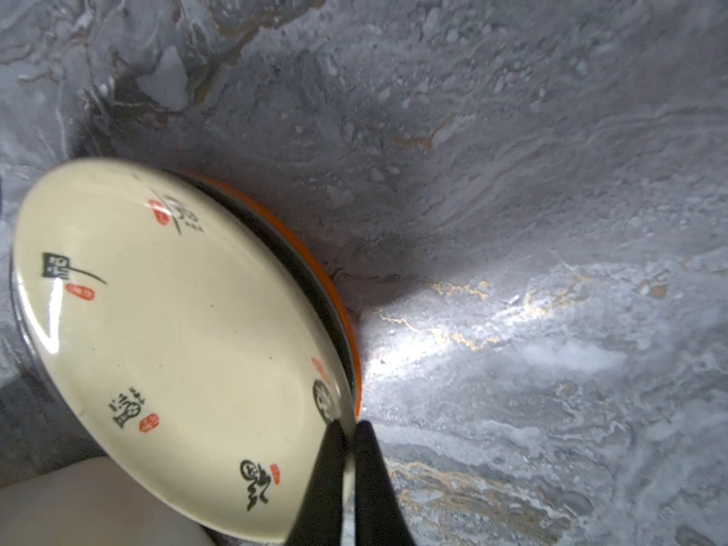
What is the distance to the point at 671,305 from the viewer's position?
0.354 feet

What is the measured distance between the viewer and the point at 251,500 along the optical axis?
138 millimetres

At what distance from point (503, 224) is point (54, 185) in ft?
0.497

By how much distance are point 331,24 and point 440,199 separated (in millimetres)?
64

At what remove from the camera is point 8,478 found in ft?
0.736

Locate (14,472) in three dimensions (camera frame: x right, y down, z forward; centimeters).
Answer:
(-26.5, 14.2, 22.1)

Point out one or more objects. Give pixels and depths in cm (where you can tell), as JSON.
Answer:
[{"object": "orange plate", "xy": [351, 338]}, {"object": "yellow plate", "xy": [164, 331], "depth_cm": 12.7}]

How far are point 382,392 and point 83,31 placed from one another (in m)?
0.179

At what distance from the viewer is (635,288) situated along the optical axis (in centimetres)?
10.8

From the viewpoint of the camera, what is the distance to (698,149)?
0.093m

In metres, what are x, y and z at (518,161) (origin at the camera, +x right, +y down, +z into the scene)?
(0.050, -0.034, 0.100)

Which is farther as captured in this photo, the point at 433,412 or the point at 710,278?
the point at 433,412

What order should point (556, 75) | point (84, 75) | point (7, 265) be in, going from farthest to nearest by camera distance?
point (7, 265), point (84, 75), point (556, 75)

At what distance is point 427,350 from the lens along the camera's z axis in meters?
0.129

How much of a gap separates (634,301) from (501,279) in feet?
0.143

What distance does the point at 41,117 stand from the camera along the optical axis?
0.121m

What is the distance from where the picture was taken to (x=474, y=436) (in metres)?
0.139

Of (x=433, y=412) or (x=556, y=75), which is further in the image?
(x=433, y=412)
